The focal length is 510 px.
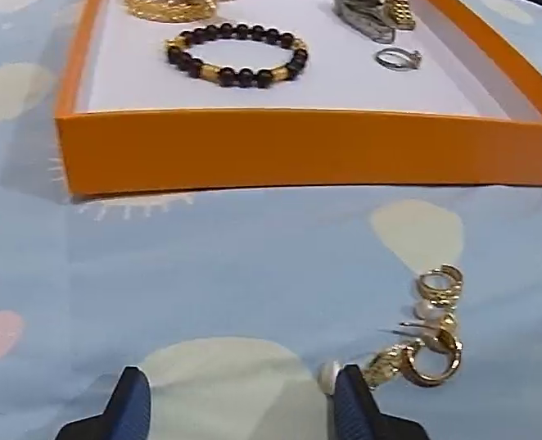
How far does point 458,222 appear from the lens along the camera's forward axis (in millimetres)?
178

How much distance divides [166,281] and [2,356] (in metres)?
0.05

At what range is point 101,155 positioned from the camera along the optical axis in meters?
0.15

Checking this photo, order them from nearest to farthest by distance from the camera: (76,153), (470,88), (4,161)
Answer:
(76,153)
(4,161)
(470,88)

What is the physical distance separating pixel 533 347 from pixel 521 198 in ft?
0.24

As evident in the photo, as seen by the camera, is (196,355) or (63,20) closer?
(196,355)

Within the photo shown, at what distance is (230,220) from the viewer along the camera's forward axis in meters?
0.17

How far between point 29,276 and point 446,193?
0.498 feet

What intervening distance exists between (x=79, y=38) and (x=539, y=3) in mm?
457

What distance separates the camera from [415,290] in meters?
0.15

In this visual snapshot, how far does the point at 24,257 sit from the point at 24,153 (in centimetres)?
5.3

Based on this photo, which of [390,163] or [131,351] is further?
[390,163]

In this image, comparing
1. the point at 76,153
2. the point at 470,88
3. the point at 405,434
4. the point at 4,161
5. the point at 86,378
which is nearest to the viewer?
the point at 405,434

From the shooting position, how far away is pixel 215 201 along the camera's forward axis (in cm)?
17.0

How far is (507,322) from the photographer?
0.492 feet

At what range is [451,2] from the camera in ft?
0.92

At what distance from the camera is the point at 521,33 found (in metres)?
0.34

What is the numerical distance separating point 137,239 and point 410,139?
0.322 feet

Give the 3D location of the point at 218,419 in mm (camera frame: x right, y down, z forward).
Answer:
(-13, 50, 120)

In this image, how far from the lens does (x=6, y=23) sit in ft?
0.83

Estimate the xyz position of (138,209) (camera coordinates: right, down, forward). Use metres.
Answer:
(-0.044, -0.004, 0.164)

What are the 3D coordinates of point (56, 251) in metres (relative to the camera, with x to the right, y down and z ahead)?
(-0.068, 0.010, 0.149)
